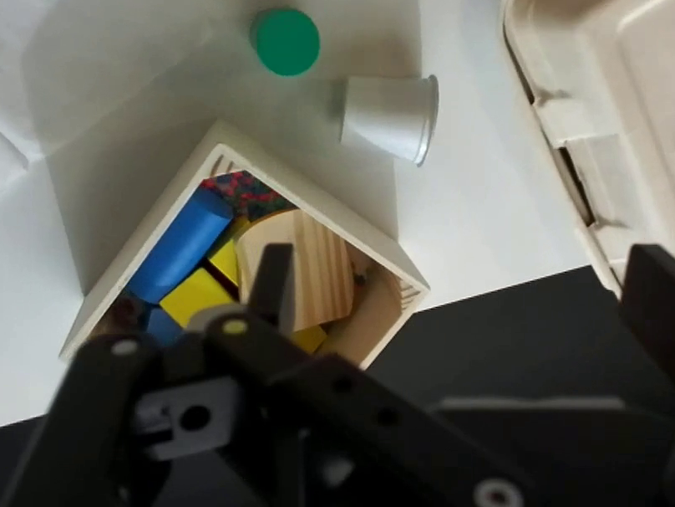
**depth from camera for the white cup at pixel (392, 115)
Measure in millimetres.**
305 millimetres

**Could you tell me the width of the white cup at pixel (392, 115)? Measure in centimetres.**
5 centimetres

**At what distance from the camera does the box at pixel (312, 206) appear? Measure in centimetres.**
29 centimetres

